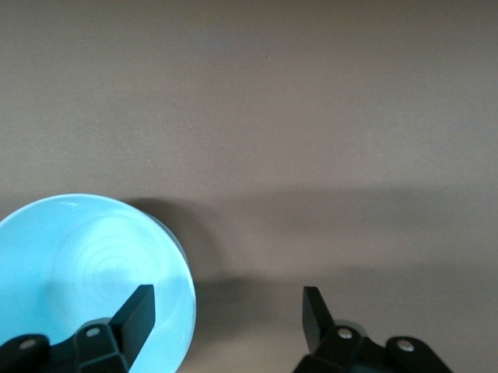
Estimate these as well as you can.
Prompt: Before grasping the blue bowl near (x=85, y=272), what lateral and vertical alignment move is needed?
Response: Left by 94 mm and up by 3 mm.

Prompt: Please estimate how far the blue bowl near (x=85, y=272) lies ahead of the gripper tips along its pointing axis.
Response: 28 mm.

